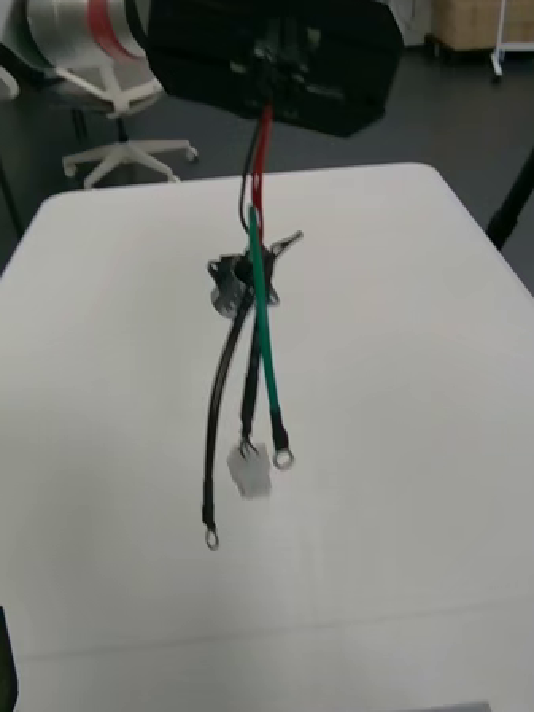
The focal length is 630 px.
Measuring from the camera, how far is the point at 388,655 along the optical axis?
1.430 ft

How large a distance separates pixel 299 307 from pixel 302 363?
0.117m

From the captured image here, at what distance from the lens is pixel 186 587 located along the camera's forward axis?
49.3 cm

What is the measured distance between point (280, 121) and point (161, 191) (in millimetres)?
907

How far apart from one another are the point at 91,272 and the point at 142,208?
8.81 inches

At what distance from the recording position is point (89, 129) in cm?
388.5

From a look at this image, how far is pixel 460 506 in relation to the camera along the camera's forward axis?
53.2cm

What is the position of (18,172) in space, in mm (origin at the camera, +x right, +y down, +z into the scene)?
(-1364, -1012, 3432)

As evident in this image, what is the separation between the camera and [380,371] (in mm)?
685

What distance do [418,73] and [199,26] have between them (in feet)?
16.468

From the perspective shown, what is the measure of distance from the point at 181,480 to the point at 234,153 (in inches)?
125.46

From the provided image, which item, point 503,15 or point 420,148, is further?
point 503,15

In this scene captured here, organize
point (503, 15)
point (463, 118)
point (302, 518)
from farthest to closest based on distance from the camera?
point (503, 15) > point (463, 118) > point (302, 518)

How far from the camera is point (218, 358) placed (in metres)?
0.728

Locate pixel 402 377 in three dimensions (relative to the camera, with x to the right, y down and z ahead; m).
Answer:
(0.148, 0.023, 0.675)

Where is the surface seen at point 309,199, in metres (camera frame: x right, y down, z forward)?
(0.074, -0.273, 1.075)

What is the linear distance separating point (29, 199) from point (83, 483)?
9.497 feet

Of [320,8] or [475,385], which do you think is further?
[475,385]

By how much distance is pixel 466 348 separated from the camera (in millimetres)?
704

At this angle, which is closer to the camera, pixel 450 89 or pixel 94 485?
pixel 94 485

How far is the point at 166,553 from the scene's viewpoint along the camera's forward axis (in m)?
0.520

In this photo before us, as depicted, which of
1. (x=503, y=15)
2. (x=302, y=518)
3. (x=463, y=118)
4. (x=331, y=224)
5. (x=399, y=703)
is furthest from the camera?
(x=503, y=15)

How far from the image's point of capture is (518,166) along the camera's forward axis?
10.333 ft
